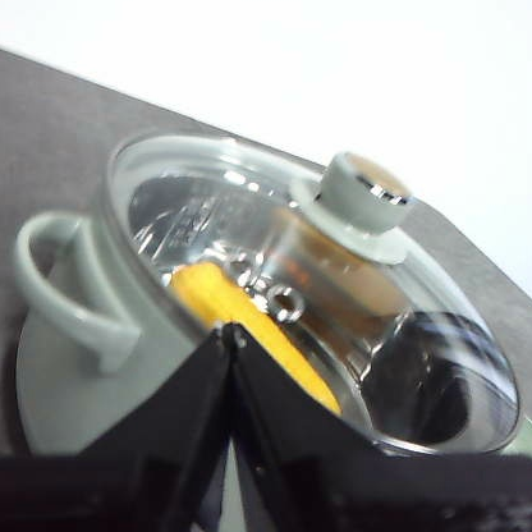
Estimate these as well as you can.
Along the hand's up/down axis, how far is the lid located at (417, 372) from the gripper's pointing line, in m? Down by 0.139 m
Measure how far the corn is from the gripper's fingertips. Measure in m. 0.203 m
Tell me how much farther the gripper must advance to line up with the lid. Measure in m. 0.190 m
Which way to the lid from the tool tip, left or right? Right
